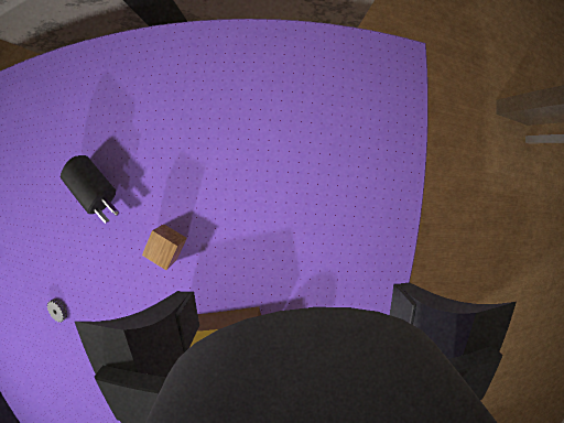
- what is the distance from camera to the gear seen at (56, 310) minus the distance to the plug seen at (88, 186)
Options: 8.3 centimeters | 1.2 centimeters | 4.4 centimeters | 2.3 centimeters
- 4.4 centimeters
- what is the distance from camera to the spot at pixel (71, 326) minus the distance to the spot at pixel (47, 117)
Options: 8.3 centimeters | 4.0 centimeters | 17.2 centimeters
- 4.0 centimeters
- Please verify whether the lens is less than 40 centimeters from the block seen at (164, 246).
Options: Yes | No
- Yes
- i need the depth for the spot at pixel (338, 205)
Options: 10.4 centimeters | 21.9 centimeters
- 21.9 centimeters
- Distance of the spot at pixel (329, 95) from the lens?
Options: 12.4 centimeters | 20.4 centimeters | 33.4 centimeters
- 20.4 centimeters
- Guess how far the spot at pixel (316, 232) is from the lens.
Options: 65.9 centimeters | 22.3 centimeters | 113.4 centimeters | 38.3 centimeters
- 22.3 centimeters
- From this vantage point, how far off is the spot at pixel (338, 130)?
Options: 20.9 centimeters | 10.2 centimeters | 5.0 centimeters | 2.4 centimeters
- 20.9 centimeters
